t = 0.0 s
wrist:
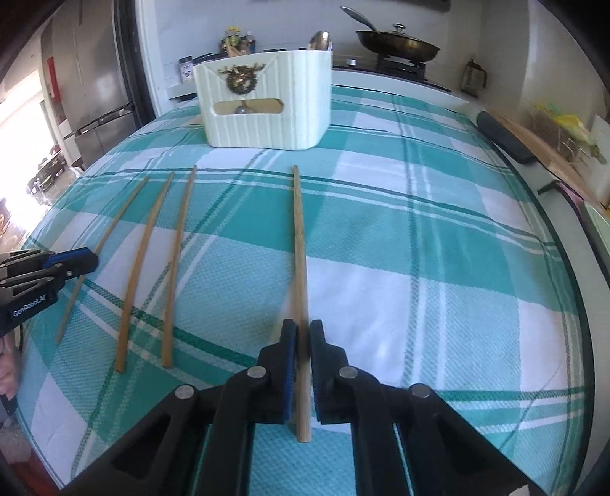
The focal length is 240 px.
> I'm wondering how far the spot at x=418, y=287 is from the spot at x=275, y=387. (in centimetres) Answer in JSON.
{"value_cm": 12}
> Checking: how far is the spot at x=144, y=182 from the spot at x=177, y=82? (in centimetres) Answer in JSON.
{"value_cm": 77}
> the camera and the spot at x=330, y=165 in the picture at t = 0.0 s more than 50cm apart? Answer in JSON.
{"value": false}
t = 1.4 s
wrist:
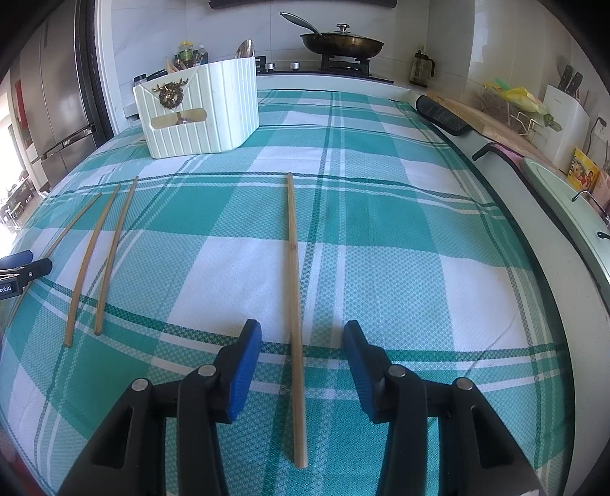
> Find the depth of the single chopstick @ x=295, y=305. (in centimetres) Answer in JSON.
{"value_cm": 13}
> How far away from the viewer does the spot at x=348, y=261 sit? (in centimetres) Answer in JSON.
{"value_cm": 15}
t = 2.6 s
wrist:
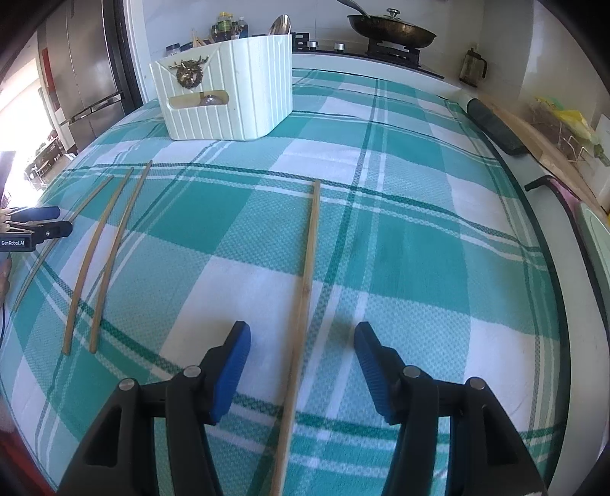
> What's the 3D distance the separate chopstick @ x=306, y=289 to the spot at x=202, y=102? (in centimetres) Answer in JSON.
{"value_cm": 24}
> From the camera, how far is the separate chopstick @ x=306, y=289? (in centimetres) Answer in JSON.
{"value_cm": 14}
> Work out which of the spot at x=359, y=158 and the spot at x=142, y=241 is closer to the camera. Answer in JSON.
{"value": "spot at x=142, y=241"}
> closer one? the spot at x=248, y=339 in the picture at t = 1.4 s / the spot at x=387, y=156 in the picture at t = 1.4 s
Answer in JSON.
{"value": "spot at x=248, y=339 in the picture at t = 1.4 s"}
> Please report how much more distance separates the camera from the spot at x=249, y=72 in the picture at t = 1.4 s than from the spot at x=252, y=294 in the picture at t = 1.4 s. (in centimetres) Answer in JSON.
{"value_cm": 10}
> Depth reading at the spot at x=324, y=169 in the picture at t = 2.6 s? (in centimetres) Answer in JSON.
{"value_cm": 20}
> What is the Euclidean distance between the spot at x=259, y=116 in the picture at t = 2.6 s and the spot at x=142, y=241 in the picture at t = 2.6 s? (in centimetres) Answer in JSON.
{"value_cm": 18}
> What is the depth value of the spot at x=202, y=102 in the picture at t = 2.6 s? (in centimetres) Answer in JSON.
{"value_cm": 20}
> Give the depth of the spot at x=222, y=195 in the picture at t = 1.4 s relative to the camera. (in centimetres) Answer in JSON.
{"value_cm": 21}
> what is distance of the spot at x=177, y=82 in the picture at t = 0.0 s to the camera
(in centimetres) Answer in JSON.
{"value_cm": 62}
